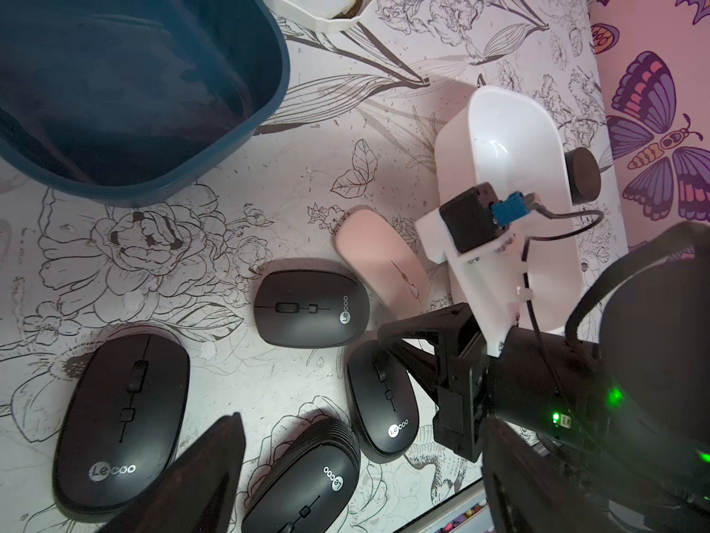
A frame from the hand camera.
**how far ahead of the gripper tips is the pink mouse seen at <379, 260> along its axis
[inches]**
7.8 inches

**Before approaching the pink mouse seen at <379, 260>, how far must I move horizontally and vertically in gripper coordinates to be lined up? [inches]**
0.6 inches to the right, 1.6 inches down

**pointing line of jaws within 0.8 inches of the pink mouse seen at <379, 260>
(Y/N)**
N

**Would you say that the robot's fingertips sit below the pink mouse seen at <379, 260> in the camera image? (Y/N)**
Y

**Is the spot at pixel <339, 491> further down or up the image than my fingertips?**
down

